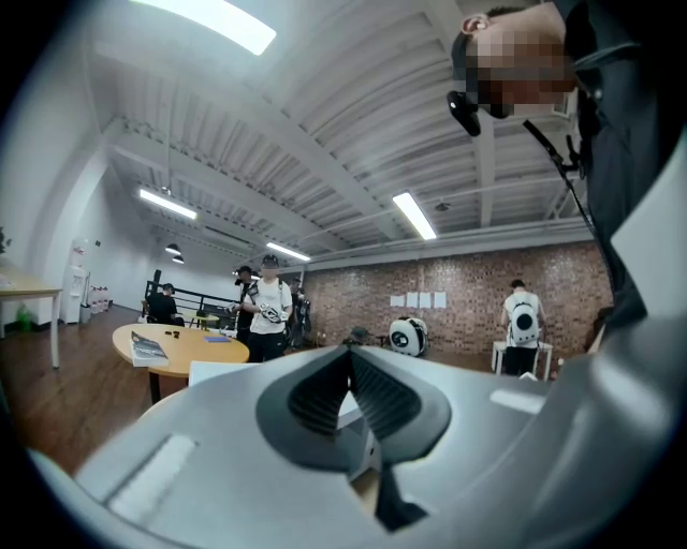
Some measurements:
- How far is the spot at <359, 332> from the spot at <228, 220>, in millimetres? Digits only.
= 4159
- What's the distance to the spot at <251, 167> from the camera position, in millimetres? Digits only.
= 1941
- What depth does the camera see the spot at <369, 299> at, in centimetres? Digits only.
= 360.9
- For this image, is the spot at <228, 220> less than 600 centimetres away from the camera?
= Yes.
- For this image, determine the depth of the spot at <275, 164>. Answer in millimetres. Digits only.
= 1906
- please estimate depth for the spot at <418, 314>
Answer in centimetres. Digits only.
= 284.8
